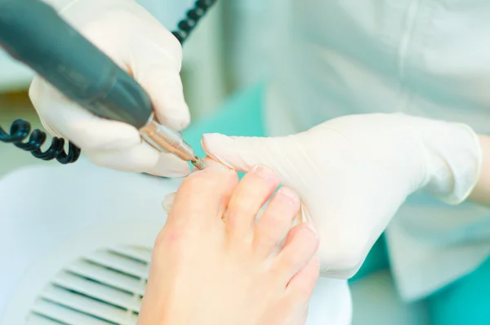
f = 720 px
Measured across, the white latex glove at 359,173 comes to 10.4 cm.
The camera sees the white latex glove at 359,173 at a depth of 50.1 cm.
